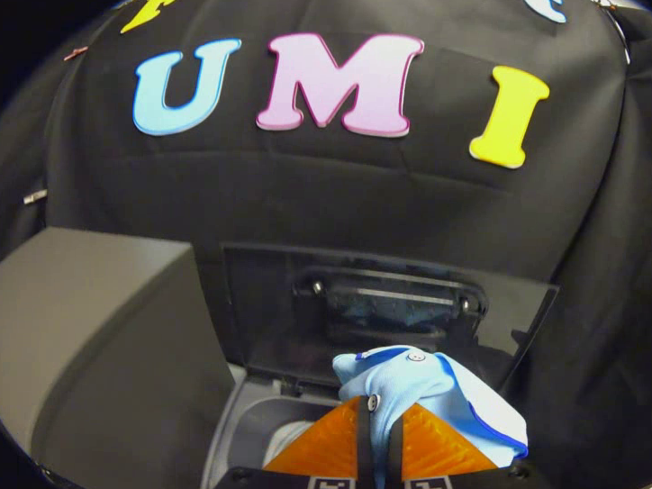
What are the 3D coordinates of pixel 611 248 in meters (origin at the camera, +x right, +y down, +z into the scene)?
(0.729, -0.022, 0.499)

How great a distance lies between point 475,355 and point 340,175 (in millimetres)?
552

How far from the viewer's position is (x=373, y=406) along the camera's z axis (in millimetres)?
110

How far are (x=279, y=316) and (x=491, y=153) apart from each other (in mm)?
633

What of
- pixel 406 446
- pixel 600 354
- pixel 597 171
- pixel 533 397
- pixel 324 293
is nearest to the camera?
pixel 406 446

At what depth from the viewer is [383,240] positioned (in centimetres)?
76.6

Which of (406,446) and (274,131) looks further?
(274,131)

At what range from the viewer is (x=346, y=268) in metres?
0.287

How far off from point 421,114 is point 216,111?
498 millimetres

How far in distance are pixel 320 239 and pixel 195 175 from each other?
0.410 m

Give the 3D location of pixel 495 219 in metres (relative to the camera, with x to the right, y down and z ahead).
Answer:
(0.438, -0.088, 0.683)

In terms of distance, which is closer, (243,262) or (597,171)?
(243,262)

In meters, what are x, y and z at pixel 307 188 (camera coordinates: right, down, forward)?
(-0.050, -0.161, 0.733)

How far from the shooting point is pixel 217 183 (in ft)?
2.471

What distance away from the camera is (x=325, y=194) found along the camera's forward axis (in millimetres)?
731

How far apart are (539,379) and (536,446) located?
27.8 cm

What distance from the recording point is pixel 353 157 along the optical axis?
0.675 metres

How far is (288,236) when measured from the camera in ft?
2.628

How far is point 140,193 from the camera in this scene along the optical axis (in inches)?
30.98

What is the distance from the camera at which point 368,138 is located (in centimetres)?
64.5

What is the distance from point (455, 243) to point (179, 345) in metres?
0.695

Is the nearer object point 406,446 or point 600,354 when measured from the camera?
point 406,446

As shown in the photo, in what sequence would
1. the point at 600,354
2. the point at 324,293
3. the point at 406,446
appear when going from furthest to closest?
the point at 600,354 > the point at 324,293 > the point at 406,446
